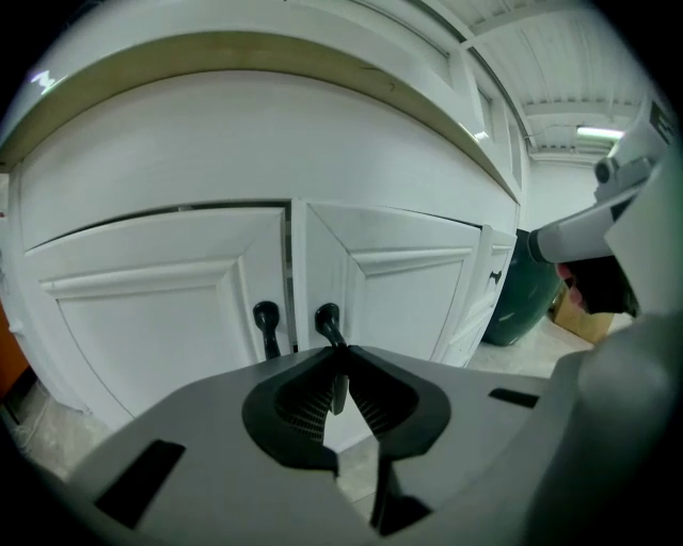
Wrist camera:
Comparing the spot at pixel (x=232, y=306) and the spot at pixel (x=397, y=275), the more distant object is the spot at pixel (x=397, y=275).
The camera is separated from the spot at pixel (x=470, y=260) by 20.8 cm.
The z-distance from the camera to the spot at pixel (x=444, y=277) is 18.6 cm.
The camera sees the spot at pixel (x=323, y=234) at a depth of 11.4 cm.
